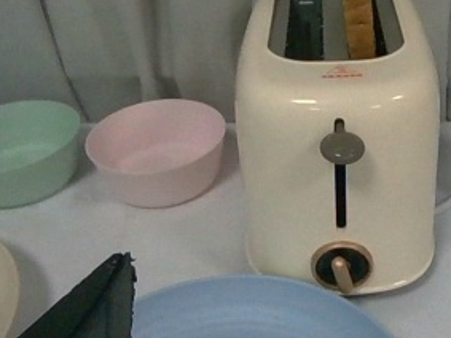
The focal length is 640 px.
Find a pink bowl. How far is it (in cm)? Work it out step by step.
Location: (153, 150)
Opposite edges: (86, 153), (220, 153)
Span in the image = 220 - 86 = 134 px
True span ~ 11.1 cm
Distance = focal length * true span / span in the image = 640 * 11.1 / 134 = 53.0 cm
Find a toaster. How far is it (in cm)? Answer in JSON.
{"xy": [338, 131], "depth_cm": 35.0}
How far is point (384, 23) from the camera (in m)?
0.445
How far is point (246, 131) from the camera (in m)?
0.382
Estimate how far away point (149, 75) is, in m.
0.581
